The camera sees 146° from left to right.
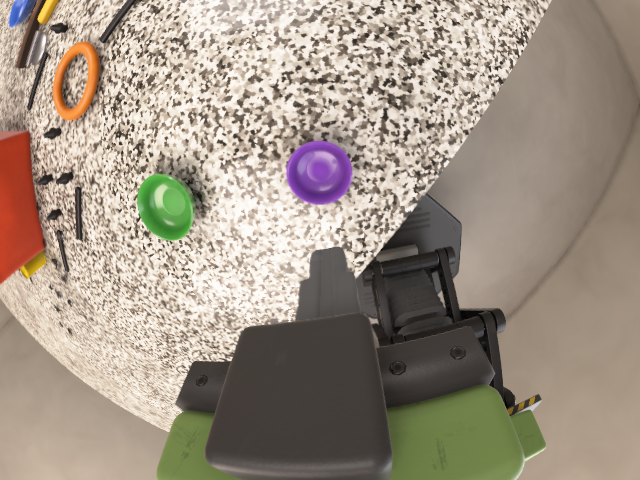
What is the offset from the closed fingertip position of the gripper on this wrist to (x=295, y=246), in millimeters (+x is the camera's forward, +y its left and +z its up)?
(109, 33, 10)

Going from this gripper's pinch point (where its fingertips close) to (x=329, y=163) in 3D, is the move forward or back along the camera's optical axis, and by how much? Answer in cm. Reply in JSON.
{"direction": "forward", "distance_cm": 6.2}

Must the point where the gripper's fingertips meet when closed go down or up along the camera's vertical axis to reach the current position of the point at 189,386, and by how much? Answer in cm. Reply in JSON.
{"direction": "down", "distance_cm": 3.1}

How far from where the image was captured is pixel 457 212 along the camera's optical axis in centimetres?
102.7

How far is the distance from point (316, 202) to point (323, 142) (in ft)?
0.172

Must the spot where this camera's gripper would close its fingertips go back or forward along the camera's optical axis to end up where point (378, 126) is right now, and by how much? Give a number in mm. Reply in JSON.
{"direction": "forward", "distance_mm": 51}

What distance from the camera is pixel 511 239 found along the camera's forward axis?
1.082 meters

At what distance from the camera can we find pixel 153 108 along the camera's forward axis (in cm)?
19.6

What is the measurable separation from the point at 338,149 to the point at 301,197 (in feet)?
0.171

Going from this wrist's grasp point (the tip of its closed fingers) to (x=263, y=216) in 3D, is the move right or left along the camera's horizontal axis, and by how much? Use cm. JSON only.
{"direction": "left", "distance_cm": 6.4}

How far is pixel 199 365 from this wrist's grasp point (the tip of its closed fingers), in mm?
101

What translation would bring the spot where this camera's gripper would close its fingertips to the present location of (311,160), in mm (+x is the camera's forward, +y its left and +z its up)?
(61, 15, 88)

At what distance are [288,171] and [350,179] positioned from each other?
53mm

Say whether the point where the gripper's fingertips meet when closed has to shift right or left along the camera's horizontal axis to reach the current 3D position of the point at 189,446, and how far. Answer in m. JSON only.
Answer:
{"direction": "left", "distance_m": 0.042}

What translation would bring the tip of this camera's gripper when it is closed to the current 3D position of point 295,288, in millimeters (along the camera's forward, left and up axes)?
(135, 36, -40)

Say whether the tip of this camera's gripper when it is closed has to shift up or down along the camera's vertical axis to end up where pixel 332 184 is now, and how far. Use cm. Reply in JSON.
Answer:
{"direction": "up", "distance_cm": 6.7}

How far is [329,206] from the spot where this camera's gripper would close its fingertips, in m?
0.101

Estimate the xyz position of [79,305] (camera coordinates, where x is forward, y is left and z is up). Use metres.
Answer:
(0.343, 0.504, -0.137)

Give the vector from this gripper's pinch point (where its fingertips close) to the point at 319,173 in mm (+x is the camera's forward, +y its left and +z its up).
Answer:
(66, 7, 77)

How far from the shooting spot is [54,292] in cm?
33.6
